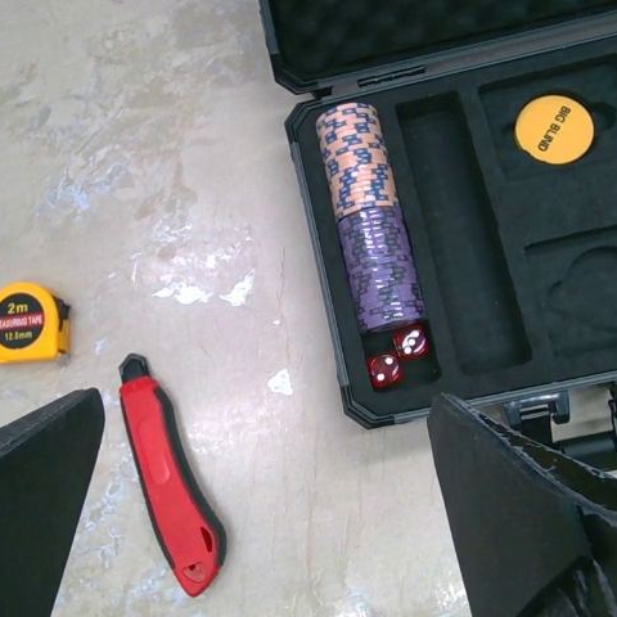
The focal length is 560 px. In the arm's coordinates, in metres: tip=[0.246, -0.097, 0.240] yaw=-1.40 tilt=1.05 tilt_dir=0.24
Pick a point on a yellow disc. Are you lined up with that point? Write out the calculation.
Yellow disc: pixel (555, 129)
Where the gripper would land, going straight down: (323, 419)
Offset right in the image ≈ 0.151 m
Offset up in the image ≈ 0.178 m
Image right, in the arm's axes = (cos(yaw), sin(yaw)) = (cos(-1.40), sin(-1.40)) = (0.170, -0.985)
Image up, in the arm's axes = (-sin(yaw), cos(yaw)) = (0.985, 0.170)
Move = offset right * image right + offset up * image up = 0.151 * (0.170, -0.985) + 0.178 * (0.985, 0.170) = (0.201, -0.118) m
Goal = tip + move = (0.246, -0.097) + (0.201, -0.118) = (0.447, -0.215) m
Length of the move = sqrt(0.201^2 + (-0.118)^2) = 0.233 m
Lined up (within 0.02 m)? 0.233 >= 0.02, so no
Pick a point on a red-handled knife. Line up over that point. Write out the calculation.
Red-handled knife: pixel (188, 527)
Where the gripper would land, going straight down: (323, 419)
Offset right in the image ≈ -0.085 m
Offset up in the image ≈ -0.068 m
Image right, in the arm's axes = (cos(yaw), sin(yaw)) = (cos(-1.40), sin(-1.40)) = (0.170, -0.985)
Image up, in the arm's axes = (-sin(yaw), cos(yaw)) = (0.985, 0.170)
Move = offset right * image right + offset up * image up = -0.085 * (0.170, -0.985) + (-0.068) * (0.985, 0.170) = (-0.081, 0.072) m
Goal = tip + move = (0.246, -0.097) + (-0.081, 0.072) = (0.165, -0.025) m
Length of the move = sqrt((-0.081)^2 + 0.072^2) = 0.108 m
Lined up to begin with (within 0.02 m)? 0.108 >= 0.02, so no
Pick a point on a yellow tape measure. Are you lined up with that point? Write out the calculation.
Yellow tape measure: pixel (26, 318)
Where the gripper would land, going straight down: (323, 419)
Offset right in the image ≈ -0.204 m
Offset up in the image ≈ 0.068 m
Image right, in the arm's axes = (cos(yaw), sin(yaw)) = (cos(-1.40), sin(-1.40)) = (0.170, -0.985)
Image up, in the arm's axes = (-sin(yaw), cos(yaw)) = (0.985, 0.170)
Move = offset right * image right + offset up * image up = -0.204 * (0.170, -0.985) + 0.068 * (0.985, 0.170) = (0.032, 0.212) m
Goal = tip + move = (0.246, -0.097) + (0.032, 0.212) = (0.278, 0.115) m
Length of the move = sqrt(0.032^2 + 0.212^2) = 0.214 m
Lined up (within 0.02 m)? 0.214 >= 0.02, so no
